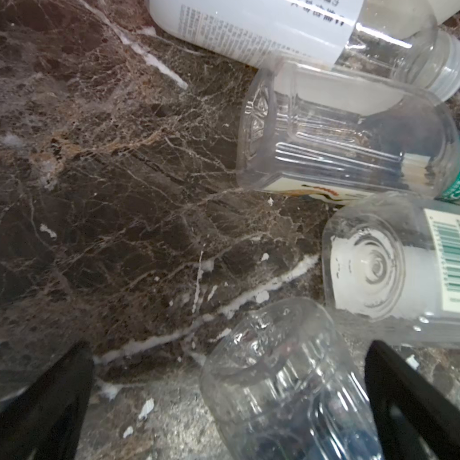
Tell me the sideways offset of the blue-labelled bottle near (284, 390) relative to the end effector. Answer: 33 millimetres to the right
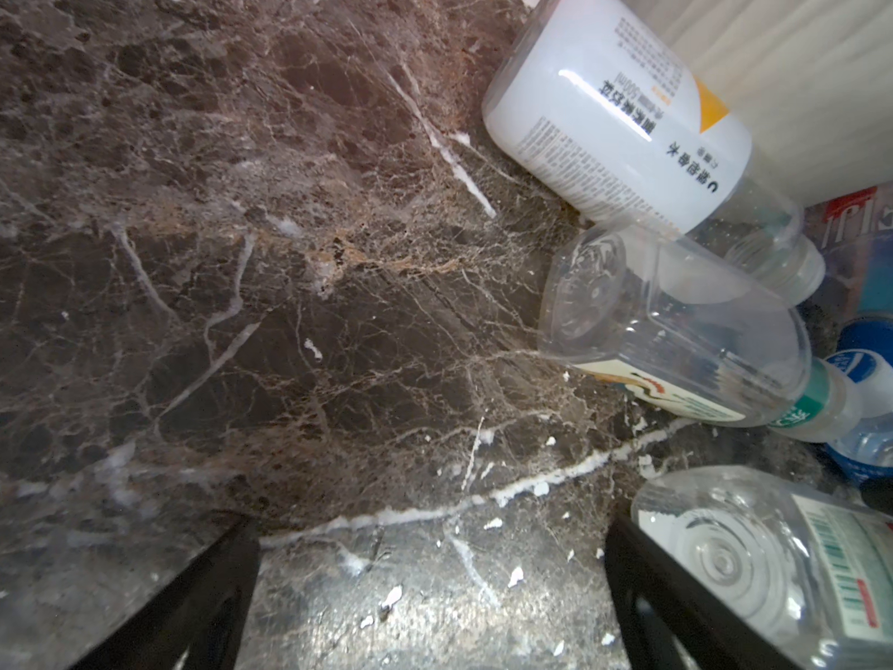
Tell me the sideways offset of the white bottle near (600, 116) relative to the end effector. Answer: 69 millimetres to the right
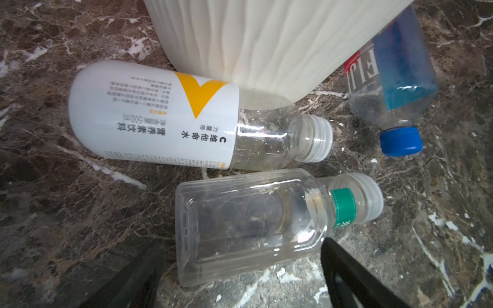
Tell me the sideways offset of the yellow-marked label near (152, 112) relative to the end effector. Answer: 53 millimetres to the left
